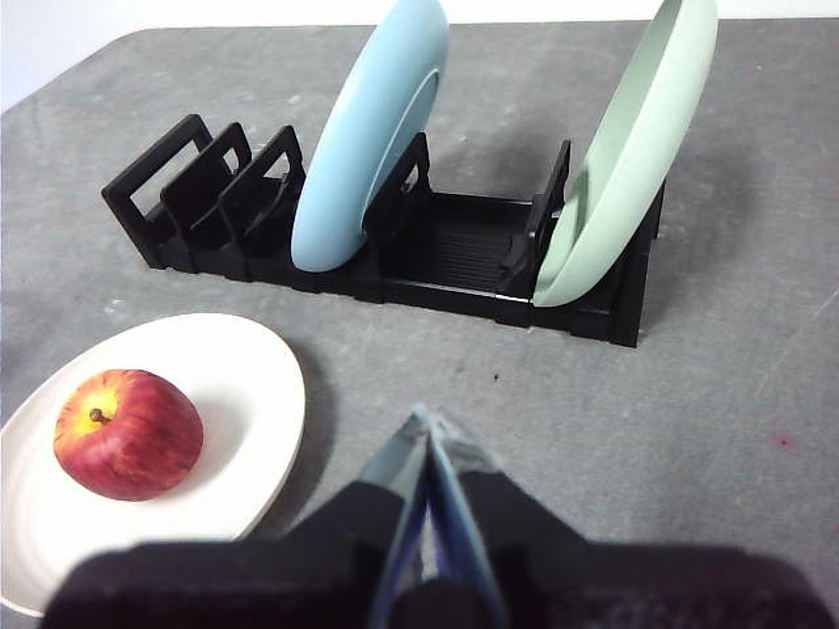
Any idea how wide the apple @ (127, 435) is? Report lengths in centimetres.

about 7.7 centimetres

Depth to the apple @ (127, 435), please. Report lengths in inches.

about 11.9 inches

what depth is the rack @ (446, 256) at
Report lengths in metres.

about 0.449 metres

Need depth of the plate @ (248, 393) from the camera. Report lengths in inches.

about 15.1 inches

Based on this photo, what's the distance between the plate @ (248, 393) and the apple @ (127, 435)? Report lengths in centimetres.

about 8.9 centimetres

